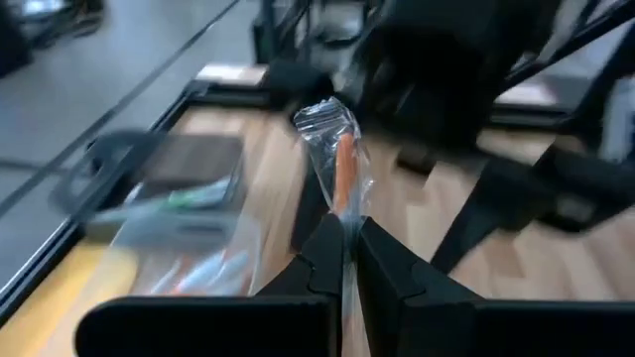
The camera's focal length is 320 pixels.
The range from the camera to point 618,102 is 50.0 cm.
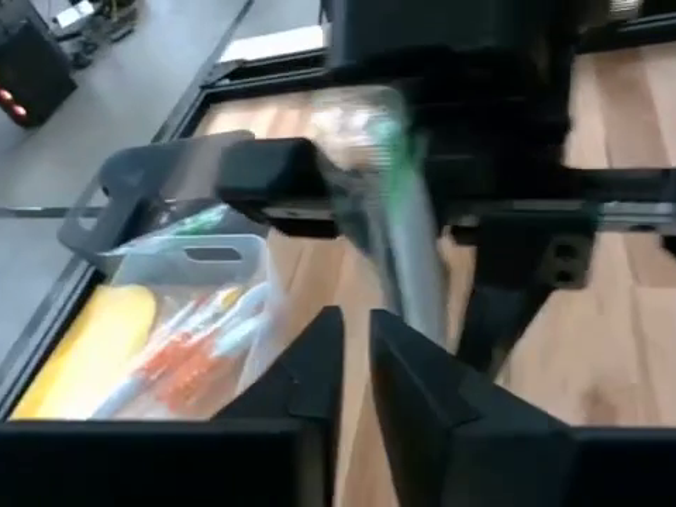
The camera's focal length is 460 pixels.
The range from the camera to point 307,162 is 16.5 cm.
